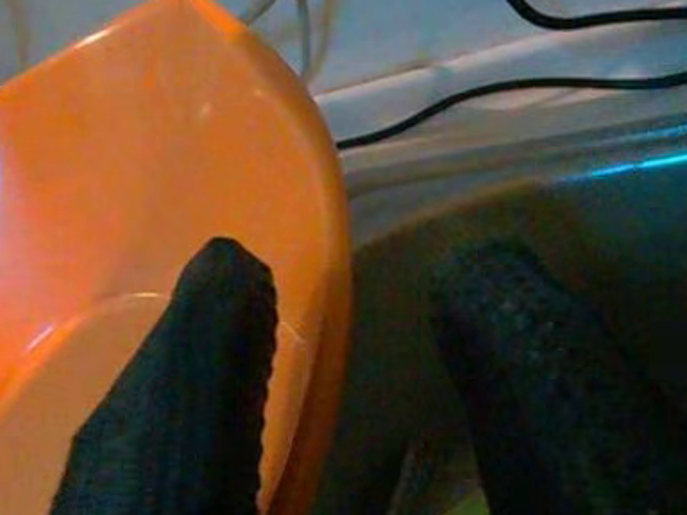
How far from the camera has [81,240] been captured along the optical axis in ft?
0.754

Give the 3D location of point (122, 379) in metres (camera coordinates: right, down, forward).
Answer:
(-0.022, 0.012, 0.072)

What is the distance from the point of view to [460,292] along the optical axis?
9.0cm

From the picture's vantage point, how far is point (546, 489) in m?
0.065

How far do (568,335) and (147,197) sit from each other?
167 millimetres

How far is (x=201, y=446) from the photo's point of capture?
64 mm

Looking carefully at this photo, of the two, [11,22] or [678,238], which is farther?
[11,22]

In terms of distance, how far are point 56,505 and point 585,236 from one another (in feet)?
1.086

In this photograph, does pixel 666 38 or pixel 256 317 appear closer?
pixel 256 317

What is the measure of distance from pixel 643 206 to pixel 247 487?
316 millimetres

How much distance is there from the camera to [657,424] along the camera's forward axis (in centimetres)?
6.3

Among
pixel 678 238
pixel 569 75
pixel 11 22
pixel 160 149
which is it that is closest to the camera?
pixel 160 149

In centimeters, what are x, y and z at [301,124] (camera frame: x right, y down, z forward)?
(-0.9, -2.7, 14.5)

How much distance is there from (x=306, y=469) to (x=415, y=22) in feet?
1.243

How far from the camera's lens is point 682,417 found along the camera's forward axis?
2.62 inches

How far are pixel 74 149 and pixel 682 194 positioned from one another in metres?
0.263

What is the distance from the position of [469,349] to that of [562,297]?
0.012 m

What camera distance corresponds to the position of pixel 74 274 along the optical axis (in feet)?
0.763

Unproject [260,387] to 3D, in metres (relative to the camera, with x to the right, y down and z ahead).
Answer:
(-0.009, 0.014, 0.076)

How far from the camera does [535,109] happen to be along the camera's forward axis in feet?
1.368

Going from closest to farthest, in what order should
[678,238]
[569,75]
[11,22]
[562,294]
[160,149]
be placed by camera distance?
[562,294] < [160,149] < [678,238] < [569,75] < [11,22]

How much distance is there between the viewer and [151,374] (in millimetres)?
70

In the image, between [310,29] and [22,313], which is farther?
[310,29]
